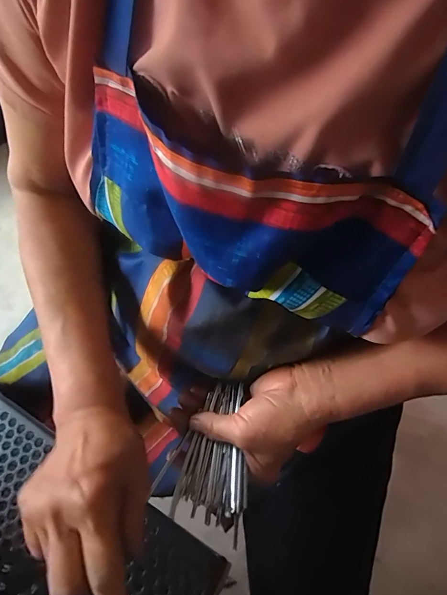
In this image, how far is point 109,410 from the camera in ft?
0.952

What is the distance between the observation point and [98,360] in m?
0.310

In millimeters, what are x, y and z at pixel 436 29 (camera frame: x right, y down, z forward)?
(75, -94, 134)

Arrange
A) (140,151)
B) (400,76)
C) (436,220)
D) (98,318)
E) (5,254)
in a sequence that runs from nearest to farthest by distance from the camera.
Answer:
(400,76) → (436,220) → (140,151) → (98,318) → (5,254)

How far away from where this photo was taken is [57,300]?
12.31 inches

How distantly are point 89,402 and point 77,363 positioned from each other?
0.034 m

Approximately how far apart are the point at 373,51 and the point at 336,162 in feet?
0.148

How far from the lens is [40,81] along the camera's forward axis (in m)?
0.232

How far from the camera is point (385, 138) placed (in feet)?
0.540

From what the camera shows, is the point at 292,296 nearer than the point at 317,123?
No

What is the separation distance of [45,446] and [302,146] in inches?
13.27

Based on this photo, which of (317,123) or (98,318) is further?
(98,318)

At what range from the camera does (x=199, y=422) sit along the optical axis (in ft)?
1.076

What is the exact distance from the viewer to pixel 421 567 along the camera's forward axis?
0.794 metres

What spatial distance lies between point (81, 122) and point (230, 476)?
28.1cm

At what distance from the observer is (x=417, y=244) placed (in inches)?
7.52

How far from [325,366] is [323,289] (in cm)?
11.2

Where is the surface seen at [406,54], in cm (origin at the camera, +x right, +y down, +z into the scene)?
(6.7, -8.9, 13.9)

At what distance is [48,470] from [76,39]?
269mm

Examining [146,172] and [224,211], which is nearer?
[224,211]

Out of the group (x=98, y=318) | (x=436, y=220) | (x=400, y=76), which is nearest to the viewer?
(x=400, y=76)

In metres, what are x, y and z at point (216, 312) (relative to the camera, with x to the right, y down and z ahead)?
(-0.005, 0.011, 0.287)

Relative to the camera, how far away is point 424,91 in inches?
5.88
